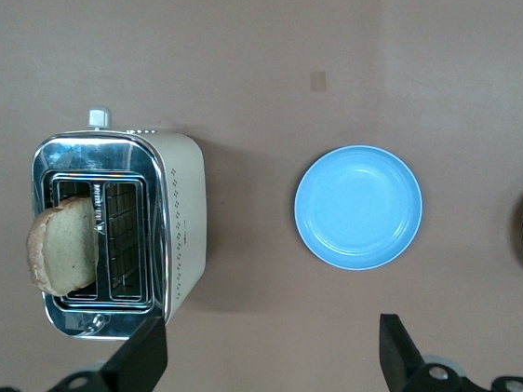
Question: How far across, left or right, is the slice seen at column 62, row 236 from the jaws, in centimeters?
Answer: left: 24.4 cm

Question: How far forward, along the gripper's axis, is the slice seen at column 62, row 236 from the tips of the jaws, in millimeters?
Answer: 221 mm

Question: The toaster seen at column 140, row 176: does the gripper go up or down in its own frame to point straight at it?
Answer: up

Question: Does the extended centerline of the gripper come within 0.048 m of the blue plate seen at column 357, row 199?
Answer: no

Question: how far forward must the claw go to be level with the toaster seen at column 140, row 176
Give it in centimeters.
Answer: 23.6 cm

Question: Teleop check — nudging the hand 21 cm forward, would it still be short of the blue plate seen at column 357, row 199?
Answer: yes

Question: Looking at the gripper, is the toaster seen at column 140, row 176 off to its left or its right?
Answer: left

